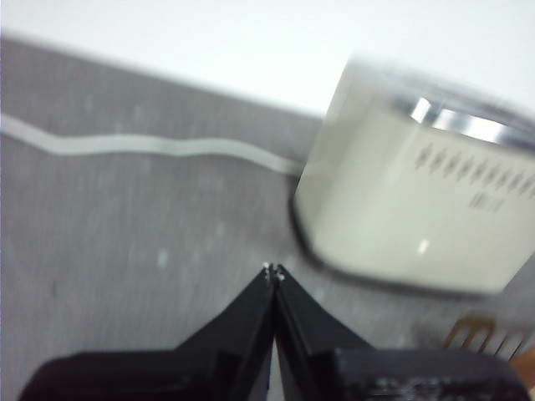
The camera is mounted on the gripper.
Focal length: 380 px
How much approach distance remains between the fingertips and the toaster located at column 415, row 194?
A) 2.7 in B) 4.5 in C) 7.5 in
C
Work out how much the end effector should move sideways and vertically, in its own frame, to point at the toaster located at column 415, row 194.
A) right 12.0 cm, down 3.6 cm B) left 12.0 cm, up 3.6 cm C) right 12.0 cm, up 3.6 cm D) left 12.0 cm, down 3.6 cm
A
